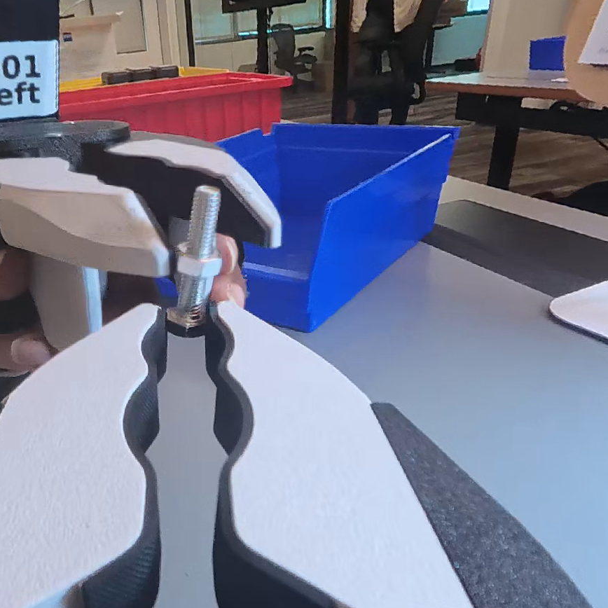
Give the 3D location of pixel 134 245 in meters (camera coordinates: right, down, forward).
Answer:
(-0.039, -0.013, 0.123)

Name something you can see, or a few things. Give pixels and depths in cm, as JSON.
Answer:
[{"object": "upright bolt", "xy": [199, 249], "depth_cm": 12.5}]

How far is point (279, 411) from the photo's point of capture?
0.094 m

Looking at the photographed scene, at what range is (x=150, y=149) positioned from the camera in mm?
193

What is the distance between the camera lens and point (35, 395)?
89 mm

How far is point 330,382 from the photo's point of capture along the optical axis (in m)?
0.103

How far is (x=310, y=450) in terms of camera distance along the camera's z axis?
8.6 cm

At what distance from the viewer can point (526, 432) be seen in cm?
33.6

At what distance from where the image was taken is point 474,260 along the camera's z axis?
0.566 metres

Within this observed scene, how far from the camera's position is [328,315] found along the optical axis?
452mm
